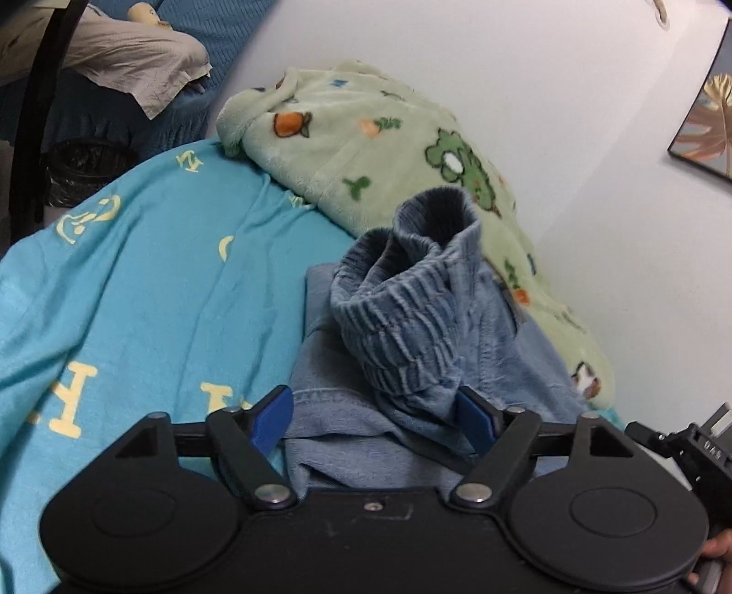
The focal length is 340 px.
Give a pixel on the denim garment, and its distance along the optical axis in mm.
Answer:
[411,360], 128 mm

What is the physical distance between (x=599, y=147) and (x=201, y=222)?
4.369 ft

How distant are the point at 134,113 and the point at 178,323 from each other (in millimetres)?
603

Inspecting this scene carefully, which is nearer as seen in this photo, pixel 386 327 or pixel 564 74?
pixel 386 327

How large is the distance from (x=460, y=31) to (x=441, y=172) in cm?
69.9

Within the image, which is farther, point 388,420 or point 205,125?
point 205,125

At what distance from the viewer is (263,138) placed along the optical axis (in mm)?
397

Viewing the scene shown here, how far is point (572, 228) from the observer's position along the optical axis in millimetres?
1049

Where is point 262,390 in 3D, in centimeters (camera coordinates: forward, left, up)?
(18.2, 6.4, -4.4)

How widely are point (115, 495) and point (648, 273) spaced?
3.503ft

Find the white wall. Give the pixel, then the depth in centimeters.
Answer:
(571,92), 84.8 centimeters

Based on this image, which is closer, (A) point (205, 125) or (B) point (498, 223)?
(B) point (498, 223)

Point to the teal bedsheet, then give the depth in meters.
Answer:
(137, 283), 0.180 meters

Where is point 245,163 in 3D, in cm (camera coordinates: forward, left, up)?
(43.3, 18.6, 21.6)

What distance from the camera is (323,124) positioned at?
43.2cm

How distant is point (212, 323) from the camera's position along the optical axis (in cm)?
19.4

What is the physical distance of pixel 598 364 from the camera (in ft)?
1.809

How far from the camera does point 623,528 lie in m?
0.039

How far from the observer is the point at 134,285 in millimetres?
178

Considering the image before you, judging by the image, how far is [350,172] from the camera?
43.3cm
